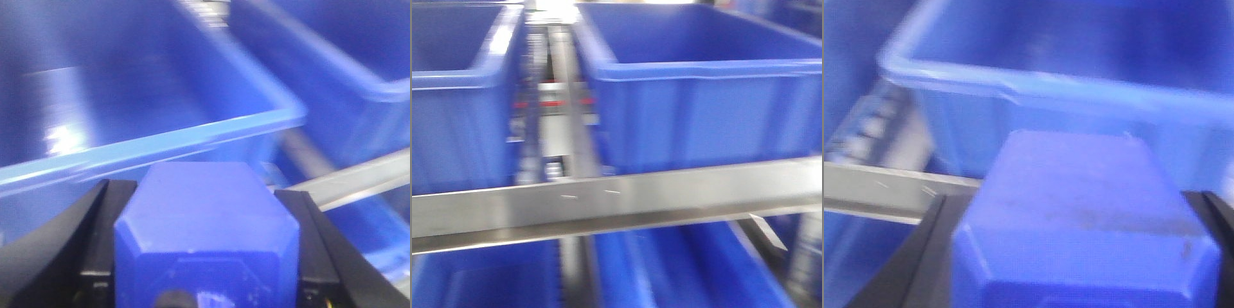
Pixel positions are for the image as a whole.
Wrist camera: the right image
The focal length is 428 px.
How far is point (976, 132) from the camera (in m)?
0.44
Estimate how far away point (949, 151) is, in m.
0.47
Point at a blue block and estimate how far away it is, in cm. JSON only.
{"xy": [1083, 232], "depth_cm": 7.2}
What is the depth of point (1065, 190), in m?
0.09
